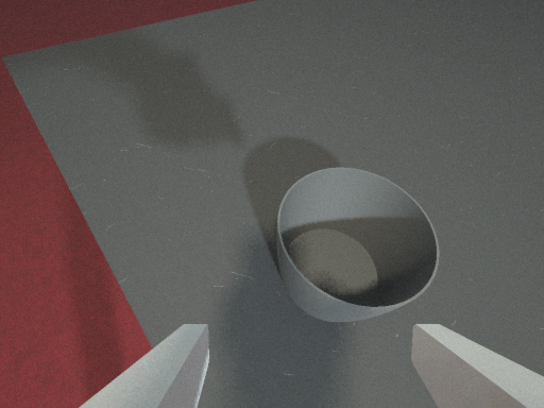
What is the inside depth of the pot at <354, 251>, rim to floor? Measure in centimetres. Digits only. 8.7
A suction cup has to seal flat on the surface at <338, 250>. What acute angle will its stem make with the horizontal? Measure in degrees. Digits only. 90
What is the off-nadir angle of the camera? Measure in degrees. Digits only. 36
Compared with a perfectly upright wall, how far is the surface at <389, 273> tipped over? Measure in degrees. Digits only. 11
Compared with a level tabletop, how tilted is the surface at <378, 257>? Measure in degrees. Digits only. 77
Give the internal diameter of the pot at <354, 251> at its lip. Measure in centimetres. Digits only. 12.3
